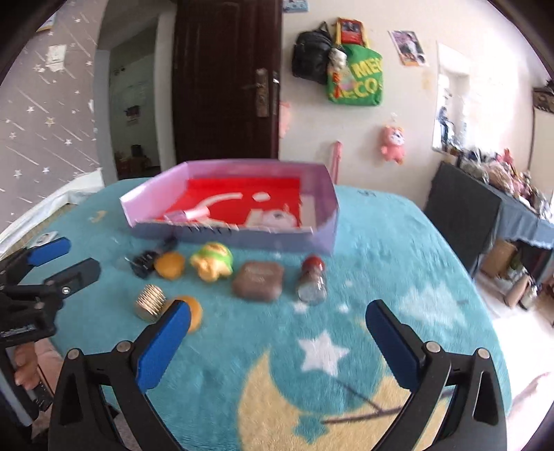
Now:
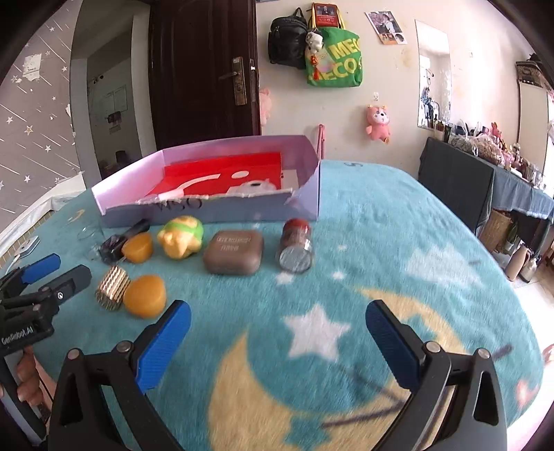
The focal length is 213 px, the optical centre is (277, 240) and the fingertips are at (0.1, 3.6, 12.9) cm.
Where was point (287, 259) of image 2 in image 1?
[304, 292]
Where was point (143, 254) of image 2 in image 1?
[175, 272]
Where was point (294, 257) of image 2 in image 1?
[310, 292]
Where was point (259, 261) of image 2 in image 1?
[281, 290]
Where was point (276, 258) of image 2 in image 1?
[295, 290]
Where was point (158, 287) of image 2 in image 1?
[195, 308]
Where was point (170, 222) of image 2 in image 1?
[203, 248]
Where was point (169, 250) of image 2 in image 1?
[203, 275]
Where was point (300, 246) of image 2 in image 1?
[315, 283]
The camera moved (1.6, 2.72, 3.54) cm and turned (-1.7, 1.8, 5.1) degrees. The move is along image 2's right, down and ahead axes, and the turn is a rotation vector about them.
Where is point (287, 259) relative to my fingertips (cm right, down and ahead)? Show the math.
Same point in image 1: (304, 292)
Lens distortion: too large to triangulate
Depth by eye: about 16.4 cm
Right of the camera = (x - centre x) * depth / focal length = (287 - 277) * 16.4 / 213 = 0.8 cm
Down from the camera = (y - centre y) * depth / focal length = (259 - 240) * 16.4 / 213 = 1.5 cm
Offset = (right, down, depth) - fingertips = (0.8, 1.5, 16.4) - (0.1, 3.6, 12.9) = (0.7, -2.1, 3.5) cm
Between the fingers? no
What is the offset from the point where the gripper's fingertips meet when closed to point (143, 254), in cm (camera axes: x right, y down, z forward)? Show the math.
Same point in image 1: (175, 272)
Lens distortion: too large to triangulate
Depth by eye: about 18.2 cm
Right of the camera: about -13.4 cm
Down from the camera: about 1.3 cm
Offset = (right, down, depth) - fingertips = (-13.4, 1.3, 18.2) - (0.1, 3.6, 12.9) = (-13.5, -2.3, 5.3) cm
Between the fingers? no
